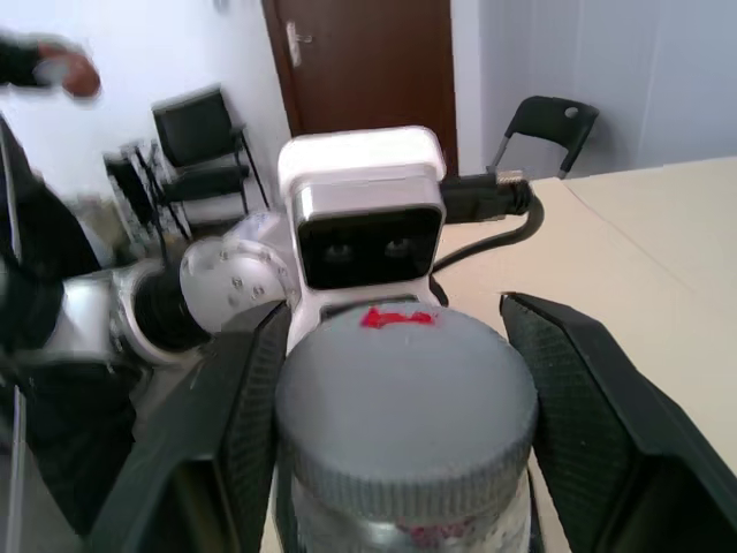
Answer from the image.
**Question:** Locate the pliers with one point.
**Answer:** I'd need a view that shows the pliers, and this one doesn't.

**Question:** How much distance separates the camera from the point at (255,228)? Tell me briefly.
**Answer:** Its depth is about 24.9 centimetres.

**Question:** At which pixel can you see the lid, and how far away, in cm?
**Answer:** (405,393), 7.6 centimetres

